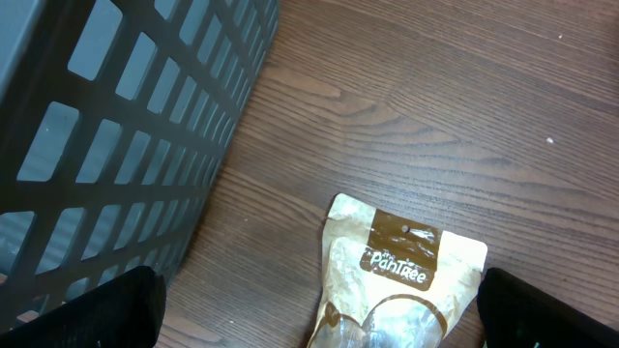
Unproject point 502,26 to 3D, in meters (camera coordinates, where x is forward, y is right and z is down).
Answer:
(0.335, 0.207, -0.160)

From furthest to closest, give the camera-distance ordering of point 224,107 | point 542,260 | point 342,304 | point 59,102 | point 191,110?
1. point 542,260
2. point 342,304
3. point 224,107
4. point 191,110
5. point 59,102

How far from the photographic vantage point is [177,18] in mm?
139

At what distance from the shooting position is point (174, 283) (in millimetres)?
327

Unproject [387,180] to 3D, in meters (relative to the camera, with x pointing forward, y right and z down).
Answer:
(0.326, 0.079, 0.005)

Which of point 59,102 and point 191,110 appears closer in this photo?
point 59,102

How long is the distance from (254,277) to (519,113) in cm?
32.6

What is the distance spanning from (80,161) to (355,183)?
25.0cm

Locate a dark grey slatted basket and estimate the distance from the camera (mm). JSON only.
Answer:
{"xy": [106, 126], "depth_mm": 122}

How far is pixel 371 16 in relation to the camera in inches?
13.43

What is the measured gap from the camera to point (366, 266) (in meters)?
0.302

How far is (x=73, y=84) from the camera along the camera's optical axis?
99 mm

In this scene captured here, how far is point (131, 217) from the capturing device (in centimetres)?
16.7

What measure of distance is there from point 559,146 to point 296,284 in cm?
30.7

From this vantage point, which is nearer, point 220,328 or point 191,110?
point 191,110

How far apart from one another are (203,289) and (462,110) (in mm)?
330

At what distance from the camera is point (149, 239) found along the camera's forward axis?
20.2cm

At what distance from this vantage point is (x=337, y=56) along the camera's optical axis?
1.111 feet
